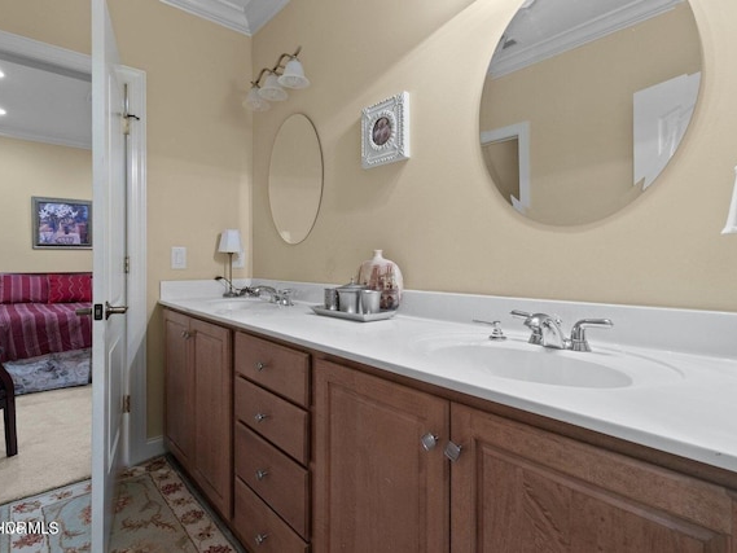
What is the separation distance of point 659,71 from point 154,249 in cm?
223

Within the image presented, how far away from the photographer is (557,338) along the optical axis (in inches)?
37.8

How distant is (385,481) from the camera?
82cm

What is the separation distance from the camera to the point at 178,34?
219 cm

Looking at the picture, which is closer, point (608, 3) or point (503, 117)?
point (608, 3)

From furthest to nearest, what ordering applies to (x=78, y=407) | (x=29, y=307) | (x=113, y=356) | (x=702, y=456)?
(x=29, y=307) → (x=78, y=407) → (x=113, y=356) → (x=702, y=456)

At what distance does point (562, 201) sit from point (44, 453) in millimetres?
2848

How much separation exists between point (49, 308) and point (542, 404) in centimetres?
466

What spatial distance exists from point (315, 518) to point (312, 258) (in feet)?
4.15

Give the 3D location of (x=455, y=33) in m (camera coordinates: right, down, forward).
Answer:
(0.30, -0.85, 1.37)

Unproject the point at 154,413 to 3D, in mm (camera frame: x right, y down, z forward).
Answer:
(-1198, 768, 2125)

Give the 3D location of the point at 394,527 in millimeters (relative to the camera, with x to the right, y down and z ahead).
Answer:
(51, 514, 794)

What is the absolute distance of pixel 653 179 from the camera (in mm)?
968

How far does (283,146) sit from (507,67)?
1365 mm

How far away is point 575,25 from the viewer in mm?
1096

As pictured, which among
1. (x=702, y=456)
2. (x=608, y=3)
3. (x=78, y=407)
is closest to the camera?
(x=702, y=456)

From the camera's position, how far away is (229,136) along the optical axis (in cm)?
239

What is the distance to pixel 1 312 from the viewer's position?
3.38 m

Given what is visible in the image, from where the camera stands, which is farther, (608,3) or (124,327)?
(124,327)

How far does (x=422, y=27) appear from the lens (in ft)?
4.85

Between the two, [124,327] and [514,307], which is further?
[124,327]

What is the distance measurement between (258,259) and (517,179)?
1.70 m

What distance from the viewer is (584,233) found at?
108cm
